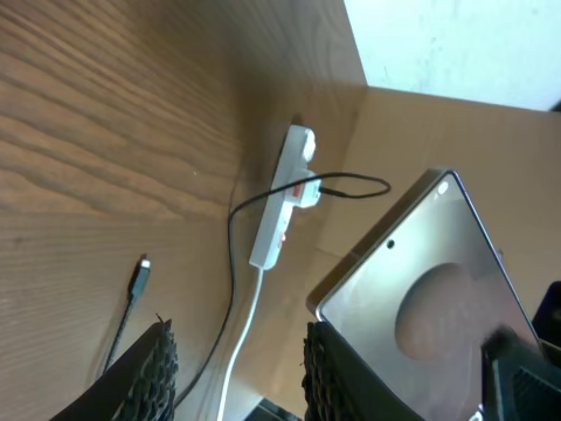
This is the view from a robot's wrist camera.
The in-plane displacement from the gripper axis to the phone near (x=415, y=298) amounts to 7.3 cm to the right and 2.5 cm down.
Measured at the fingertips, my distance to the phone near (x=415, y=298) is 9.1 cm.
